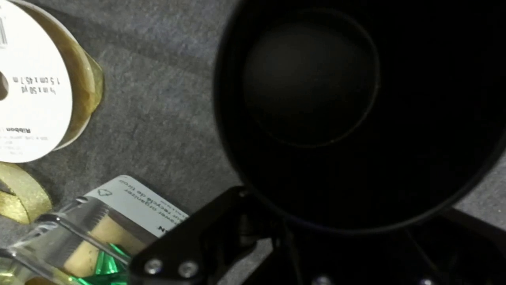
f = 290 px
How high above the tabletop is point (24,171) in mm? Point (24,171) is 0 millimeters above the tabletop.
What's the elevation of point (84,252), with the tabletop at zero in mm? Relative to the tabletop, the height of point (84,252) is 76 millimeters.
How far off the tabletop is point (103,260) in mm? Relative to the tabletop, the height of point (103,260) is 73 millimeters.
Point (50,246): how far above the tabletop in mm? Measured up from the tabletop, point (50,246) is at 84 millimeters.
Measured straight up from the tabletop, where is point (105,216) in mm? Point (105,216) is 49 millimeters above the tabletop.
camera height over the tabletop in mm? The lens's height over the tabletop is 187 millimeters.
